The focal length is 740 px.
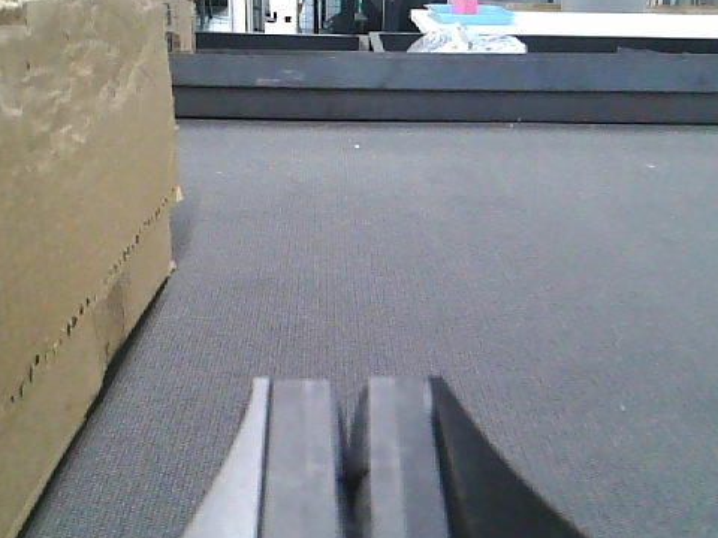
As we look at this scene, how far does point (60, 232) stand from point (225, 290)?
19.1cm

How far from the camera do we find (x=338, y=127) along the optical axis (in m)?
0.875

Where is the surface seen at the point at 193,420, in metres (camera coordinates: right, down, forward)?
(-0.082, 0.075, 0.369)

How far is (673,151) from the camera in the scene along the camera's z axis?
2.643ft

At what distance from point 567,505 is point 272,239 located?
316mm

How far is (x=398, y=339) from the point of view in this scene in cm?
44.2

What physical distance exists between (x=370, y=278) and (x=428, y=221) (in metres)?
0.120

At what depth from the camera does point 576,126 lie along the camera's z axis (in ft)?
2.929

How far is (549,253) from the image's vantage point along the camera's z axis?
22.06 inches

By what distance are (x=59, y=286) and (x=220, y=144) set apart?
0.515 meters

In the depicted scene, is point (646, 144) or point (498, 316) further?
point (646, 144)

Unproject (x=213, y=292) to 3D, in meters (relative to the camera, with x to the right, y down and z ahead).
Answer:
(-0.097, 0.015, 0.491)

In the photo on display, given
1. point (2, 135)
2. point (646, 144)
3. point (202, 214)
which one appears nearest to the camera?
point (2, 135)

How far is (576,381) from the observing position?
0.410 meters

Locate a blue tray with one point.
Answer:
(482, 18)

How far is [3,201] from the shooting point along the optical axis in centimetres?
25.6

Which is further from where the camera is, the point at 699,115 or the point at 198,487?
the point at 699,115

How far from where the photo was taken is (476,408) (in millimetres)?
386
